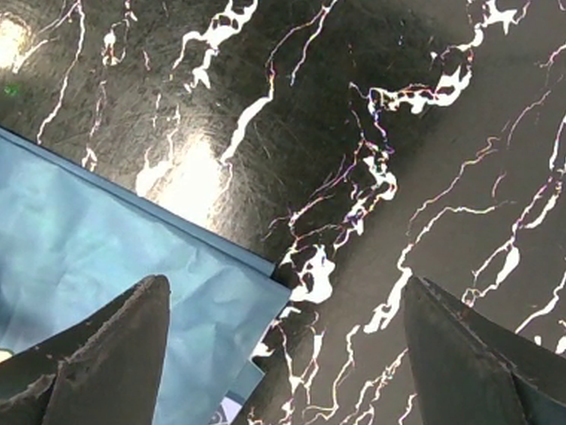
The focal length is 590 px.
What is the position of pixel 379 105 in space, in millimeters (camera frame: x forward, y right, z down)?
(360, 59, -66)

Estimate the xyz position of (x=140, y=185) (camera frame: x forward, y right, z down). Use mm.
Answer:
(366, -89, -17)

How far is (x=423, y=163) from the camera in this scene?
1.216 feet

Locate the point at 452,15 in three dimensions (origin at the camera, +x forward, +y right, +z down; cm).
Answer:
(34.9, 10.2, -11.9)

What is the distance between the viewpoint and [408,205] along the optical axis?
1.237ft

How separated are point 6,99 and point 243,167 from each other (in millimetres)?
147

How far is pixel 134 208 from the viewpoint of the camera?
36.8cm

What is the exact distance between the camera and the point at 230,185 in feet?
1.21

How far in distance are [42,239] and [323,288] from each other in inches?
7.22

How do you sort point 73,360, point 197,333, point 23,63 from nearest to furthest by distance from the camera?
point 73,360 < point 23,63 < point 197,333

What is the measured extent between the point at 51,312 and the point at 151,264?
0.07 meters

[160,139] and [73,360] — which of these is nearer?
[73,360]

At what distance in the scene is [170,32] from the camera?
0.34 meters

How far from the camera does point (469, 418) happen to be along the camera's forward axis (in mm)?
96

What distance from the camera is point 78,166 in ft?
1.19

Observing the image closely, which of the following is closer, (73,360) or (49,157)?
(73,360)

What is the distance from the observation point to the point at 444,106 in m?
0.36

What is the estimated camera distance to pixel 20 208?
36.4 cm

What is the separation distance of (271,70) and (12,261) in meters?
0.20

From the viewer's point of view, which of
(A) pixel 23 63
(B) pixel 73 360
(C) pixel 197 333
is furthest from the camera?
(C) pixel 197 333

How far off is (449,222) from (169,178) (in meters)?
0.18

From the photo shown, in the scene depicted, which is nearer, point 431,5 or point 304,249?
point 431,5

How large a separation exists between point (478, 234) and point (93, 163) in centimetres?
25.2
